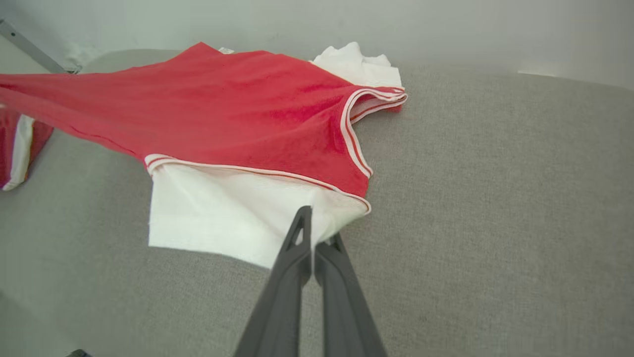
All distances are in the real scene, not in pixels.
> What is the direct line distance between the spot at (480, 302) and the spot at (406, 97)?
22.7 cm
> Please identify which of the spot at (387, 98) and the spot at (533, 337) is nearest the camera.
the spot at (533, 337)
> 40 cm: is the spot at (480, 302) farther than that from the camera? Write 1 for yes and 0 for no.
0
> What depth does the camera see the spot at (406, 97) at?
29.7 cm
> Find the depth of the spot at (421, 41).
52.9 cm
> Would the spot at (451, 340) be more than 13 cm from the camera in this shot? Write 1 for yes and 0 for no.
1
